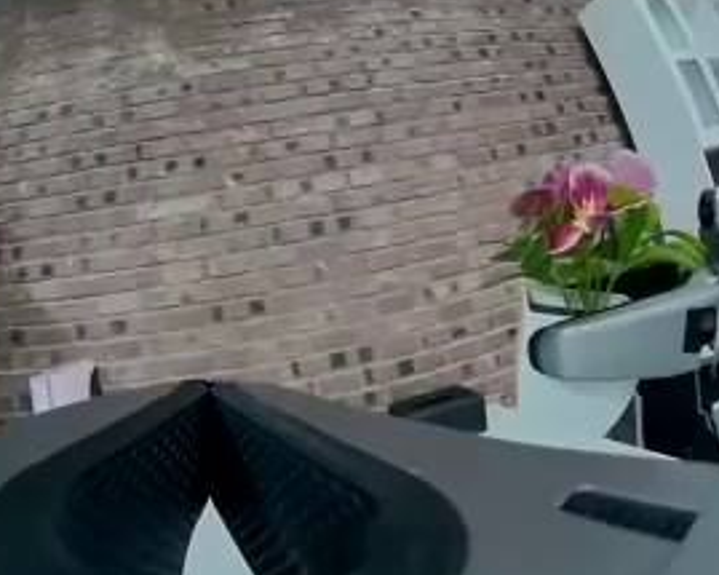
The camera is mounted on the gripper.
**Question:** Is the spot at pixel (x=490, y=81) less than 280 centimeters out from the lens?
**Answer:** Yes.

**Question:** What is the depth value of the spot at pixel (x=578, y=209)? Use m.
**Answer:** Estimated at 0.209 meters.

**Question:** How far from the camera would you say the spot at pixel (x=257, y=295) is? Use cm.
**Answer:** About 103.7 centimeters from the camera.

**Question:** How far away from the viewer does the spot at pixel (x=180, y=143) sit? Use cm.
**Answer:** Roughly 96.9 centimeters.

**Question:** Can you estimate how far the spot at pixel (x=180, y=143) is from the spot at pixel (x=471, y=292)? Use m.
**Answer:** Looks like 0.939 meters.

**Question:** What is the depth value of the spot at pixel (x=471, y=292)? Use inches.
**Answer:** Looks like 49.0 inches.

